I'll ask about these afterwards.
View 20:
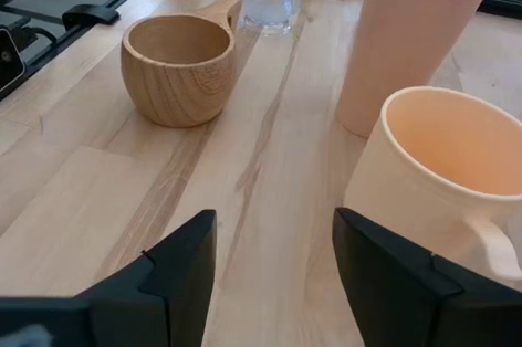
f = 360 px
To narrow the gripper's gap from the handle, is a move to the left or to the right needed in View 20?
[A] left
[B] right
B
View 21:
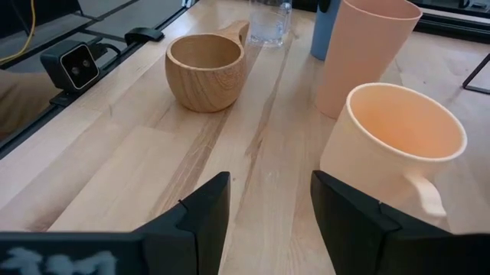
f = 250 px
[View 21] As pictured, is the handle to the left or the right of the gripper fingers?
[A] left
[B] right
B
